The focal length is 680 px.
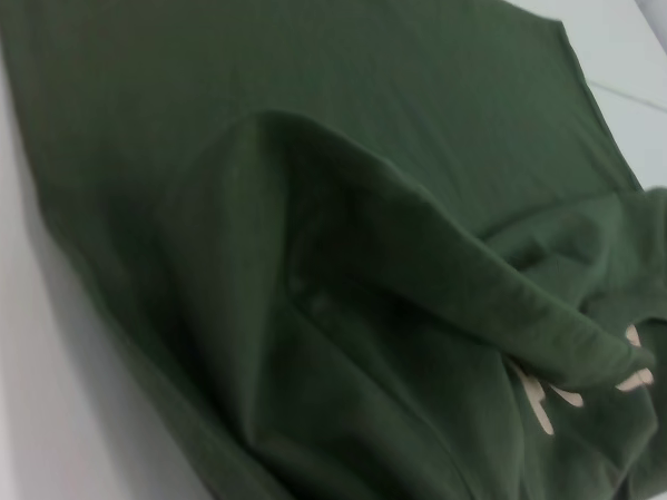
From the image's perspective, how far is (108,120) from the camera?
0.26 metres

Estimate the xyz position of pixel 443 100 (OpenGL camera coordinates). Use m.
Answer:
(0.071, 0.096, -0.440)

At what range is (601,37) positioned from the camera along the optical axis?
28.95 inches

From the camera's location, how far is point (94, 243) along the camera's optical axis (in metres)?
0.23

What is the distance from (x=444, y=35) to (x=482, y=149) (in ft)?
0.32

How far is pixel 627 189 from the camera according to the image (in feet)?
1.84

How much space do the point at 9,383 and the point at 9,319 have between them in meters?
0.02

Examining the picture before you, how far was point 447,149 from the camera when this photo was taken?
41.4 cm

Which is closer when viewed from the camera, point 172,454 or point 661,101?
point 172,454

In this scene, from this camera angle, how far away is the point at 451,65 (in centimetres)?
46.9

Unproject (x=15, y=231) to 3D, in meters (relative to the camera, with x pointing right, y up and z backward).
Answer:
(-0.101, 0.006, -0.218)

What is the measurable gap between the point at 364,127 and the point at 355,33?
73mm

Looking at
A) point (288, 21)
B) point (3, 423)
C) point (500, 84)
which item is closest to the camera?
point (3, 423)

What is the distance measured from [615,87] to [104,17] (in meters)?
0.55

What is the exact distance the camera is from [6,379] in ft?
0.65

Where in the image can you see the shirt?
(321,268)

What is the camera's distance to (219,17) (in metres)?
0.34

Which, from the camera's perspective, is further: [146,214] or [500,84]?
[500,84]
